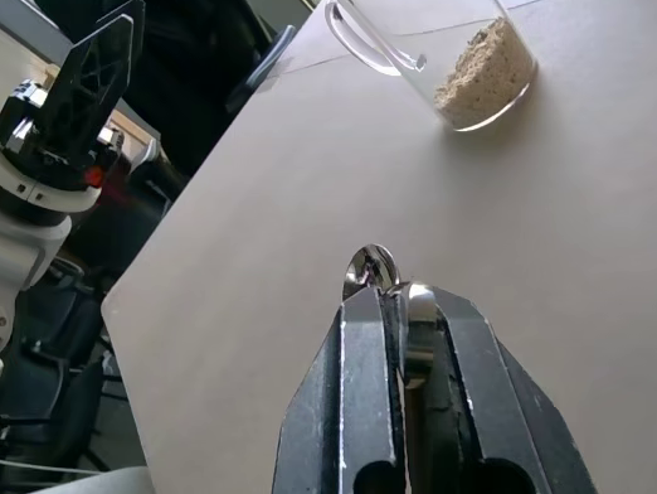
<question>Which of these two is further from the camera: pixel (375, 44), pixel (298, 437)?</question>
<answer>Pixel (375, 44)</answer>
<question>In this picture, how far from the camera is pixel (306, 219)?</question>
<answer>14.6 inches</answer>
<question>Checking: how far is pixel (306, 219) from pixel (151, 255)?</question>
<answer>11.5 inches</answer>
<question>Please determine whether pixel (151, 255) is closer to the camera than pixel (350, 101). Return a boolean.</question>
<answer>False</answer>
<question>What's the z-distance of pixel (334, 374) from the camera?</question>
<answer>2.7 inches</answer>
